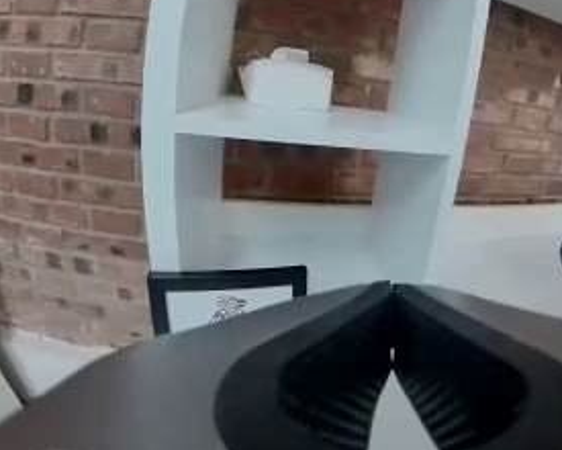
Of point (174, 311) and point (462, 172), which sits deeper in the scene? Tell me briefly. Point (462, 172), I'd say.
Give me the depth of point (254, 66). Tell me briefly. Estimated at 33.9 cm.
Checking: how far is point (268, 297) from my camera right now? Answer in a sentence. It's roughly 33.6 cm from the lens.
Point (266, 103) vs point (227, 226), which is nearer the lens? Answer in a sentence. I'd say point (266, 103).
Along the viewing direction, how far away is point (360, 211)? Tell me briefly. Close to 55.2 cm.
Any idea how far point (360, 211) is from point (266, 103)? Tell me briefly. Somewhere around 28.4 cm.
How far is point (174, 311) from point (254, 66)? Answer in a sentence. I'd say 27.5 cm.
